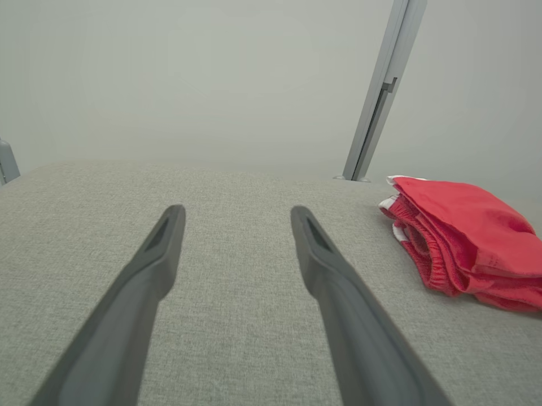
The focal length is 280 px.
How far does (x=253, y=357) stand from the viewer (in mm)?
191

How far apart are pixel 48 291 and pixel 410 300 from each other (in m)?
0.303

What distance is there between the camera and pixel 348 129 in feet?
2.311

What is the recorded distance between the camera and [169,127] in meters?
0.687

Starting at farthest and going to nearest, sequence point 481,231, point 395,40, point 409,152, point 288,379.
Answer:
point 409,152, point 395,40, point 481,231, point 288,379

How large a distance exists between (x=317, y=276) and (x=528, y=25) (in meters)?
0.842

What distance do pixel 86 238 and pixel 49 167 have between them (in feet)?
0.781

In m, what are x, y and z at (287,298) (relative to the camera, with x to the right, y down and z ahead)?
(0.013, 0.079, 0.235)

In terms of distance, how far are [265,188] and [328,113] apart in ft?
1.235

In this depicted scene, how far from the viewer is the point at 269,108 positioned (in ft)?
2.198

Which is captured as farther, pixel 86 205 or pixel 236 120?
pixel 236 120

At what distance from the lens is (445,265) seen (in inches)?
9.88

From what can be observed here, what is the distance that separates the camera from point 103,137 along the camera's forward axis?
695 millimetres

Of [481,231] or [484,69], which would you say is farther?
[484,69]

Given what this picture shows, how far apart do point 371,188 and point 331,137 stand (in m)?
0.300

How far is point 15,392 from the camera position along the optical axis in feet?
0.490

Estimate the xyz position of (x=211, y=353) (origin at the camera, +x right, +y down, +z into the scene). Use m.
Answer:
(-0.041, 0.104, 0.189)

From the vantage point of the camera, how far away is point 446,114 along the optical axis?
694mm

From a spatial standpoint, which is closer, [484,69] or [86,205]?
[86,205]

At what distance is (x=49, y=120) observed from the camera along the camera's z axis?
2.186ft

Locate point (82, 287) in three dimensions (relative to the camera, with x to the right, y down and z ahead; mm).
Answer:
(-155, 70, 214)

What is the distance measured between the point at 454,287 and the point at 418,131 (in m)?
0.568

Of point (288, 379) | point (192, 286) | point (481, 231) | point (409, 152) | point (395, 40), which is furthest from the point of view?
point (409, 152)
